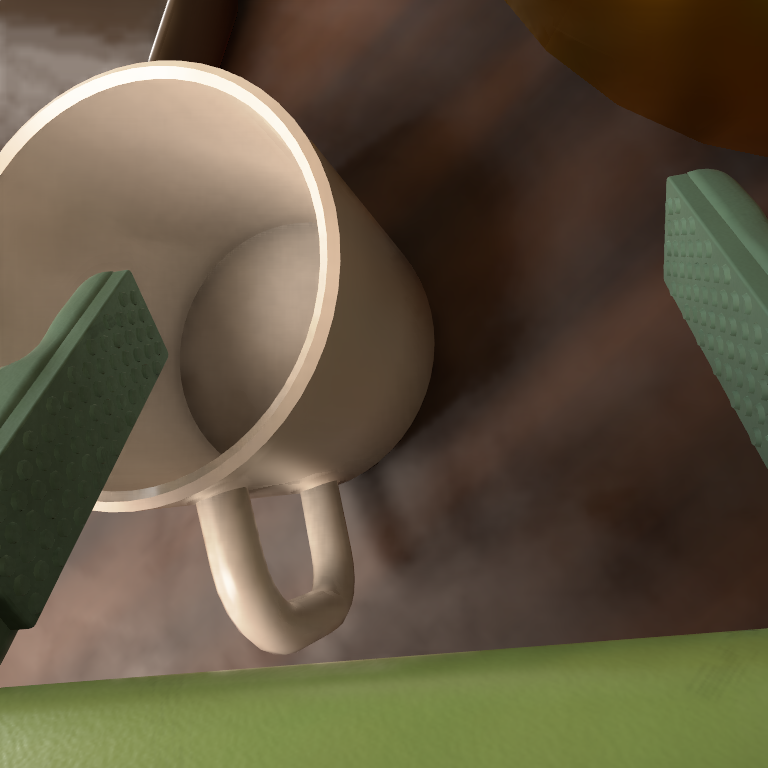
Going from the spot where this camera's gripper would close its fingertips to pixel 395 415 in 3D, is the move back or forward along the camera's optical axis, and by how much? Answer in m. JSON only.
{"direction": "forward", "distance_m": 0.049}

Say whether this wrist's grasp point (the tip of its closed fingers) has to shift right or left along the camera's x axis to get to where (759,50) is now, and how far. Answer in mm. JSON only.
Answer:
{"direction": "right", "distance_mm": 61}

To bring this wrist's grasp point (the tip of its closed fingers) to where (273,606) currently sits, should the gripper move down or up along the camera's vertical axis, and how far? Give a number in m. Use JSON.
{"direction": "down", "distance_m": 0.067}

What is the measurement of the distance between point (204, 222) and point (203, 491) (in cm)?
10.8

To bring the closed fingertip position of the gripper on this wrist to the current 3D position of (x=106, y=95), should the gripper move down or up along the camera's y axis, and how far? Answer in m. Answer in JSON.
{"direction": "up", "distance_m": 0.041}

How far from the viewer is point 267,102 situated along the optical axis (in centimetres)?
14.1

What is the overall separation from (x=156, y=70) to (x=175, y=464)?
100mm

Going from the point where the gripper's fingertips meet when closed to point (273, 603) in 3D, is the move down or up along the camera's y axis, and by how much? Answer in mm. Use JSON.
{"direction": "down", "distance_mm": 66}

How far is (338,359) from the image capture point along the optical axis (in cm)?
14.1

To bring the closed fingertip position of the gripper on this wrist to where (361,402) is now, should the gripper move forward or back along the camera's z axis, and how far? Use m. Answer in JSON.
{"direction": "forward", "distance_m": 0.019}

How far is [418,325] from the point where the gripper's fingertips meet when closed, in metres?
0.05

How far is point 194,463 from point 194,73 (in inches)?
4.17

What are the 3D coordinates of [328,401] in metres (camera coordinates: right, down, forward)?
(-0.011, 0.004, 0.146)

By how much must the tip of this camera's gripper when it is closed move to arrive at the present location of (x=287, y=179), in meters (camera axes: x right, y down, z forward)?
(-0.028, -0.033, 0.050)

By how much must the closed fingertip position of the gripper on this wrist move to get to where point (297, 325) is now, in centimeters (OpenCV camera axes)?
(-2.9, 0.3, 8.3)

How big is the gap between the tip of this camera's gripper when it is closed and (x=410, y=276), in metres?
0.05

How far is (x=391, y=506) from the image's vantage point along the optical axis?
21.7 centimetres

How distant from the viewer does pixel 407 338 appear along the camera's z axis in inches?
7.21

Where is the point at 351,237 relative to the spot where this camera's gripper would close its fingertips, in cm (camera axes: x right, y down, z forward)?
(-0.8, -0.7, -0.3)

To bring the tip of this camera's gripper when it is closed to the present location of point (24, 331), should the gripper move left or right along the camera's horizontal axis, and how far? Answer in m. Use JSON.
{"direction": "left", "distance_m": 0.090}
